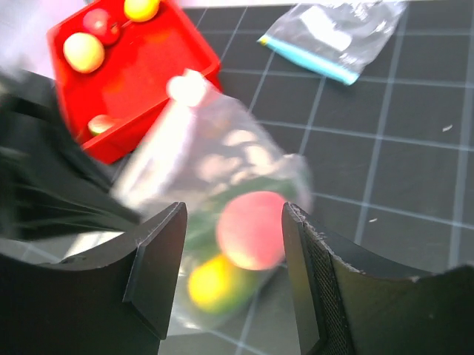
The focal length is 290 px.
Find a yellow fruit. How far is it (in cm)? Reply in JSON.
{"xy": [83, 49], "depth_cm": 63.0}
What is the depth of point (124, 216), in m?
0.199
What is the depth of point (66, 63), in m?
0.642
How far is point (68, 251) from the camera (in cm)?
48.8
